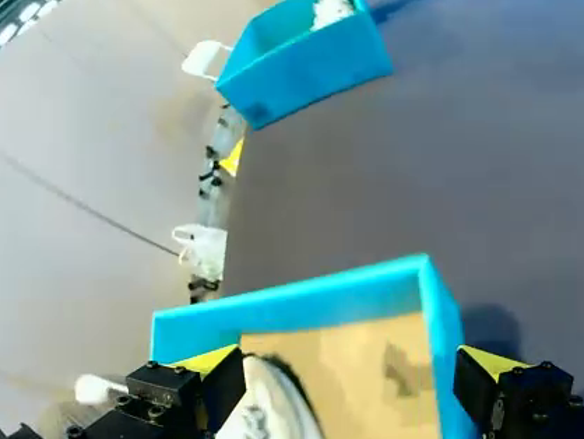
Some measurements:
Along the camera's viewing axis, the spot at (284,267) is 406 mm out.
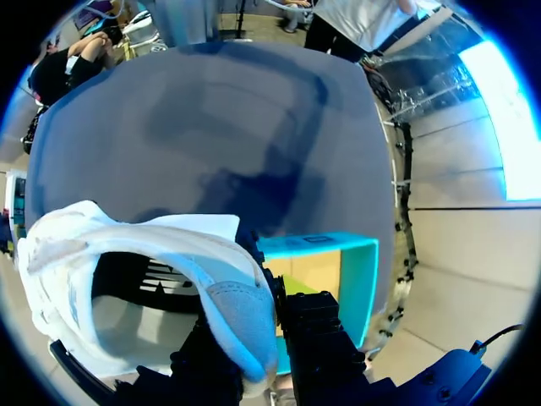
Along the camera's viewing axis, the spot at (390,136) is 1492 mm out.
